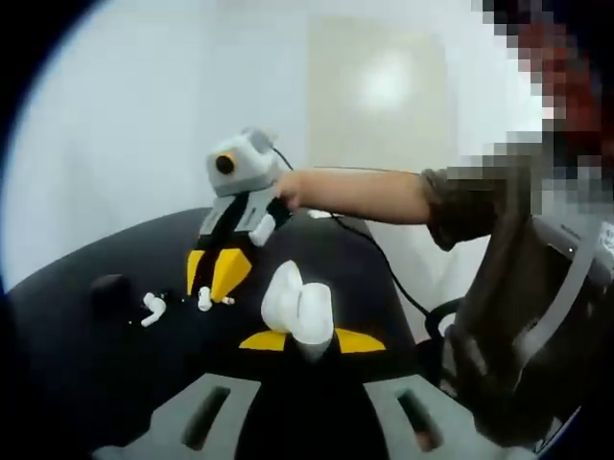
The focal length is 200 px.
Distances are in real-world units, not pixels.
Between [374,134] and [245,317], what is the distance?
0.70 meters

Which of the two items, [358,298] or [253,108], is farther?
[253,108]

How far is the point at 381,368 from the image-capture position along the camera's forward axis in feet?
0.21

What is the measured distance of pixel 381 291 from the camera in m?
0.19

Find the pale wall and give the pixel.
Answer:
(144, 114)

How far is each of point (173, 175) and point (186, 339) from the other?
76.3cm

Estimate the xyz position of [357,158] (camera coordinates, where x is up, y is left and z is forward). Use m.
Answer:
(0.274, -0.154, 0.663)

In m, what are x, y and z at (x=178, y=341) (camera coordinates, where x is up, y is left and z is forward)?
(-0.075, 0.096, 0.108)

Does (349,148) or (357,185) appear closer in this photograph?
(357,185)

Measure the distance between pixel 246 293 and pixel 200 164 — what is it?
783 mm

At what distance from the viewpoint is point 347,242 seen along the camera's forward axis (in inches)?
13.30

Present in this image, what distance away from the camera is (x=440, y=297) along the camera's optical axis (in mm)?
777

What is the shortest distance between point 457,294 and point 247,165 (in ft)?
3.30

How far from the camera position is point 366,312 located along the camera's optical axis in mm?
158

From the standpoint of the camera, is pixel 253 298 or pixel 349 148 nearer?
pixel 253 298

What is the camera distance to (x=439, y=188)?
0.26 m

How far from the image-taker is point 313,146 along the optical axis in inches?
26.34

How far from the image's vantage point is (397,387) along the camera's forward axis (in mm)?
51
